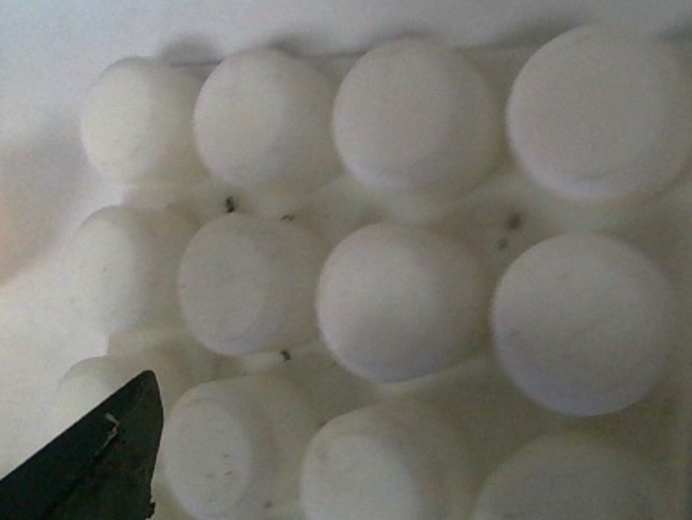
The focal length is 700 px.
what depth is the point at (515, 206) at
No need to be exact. The z-distance from the camera to the point at (515, 206) is 12 cm.
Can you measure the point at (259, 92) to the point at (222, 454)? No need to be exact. From the point at (259, 92) to the point at (222, 454) it is 7 cm.
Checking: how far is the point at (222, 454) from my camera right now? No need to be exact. The distance from the camera to the point at (222, 454) comes out to 13 cm.
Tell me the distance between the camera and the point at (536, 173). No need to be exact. The camera is separated from the point at (536, 173) by 11 cm.
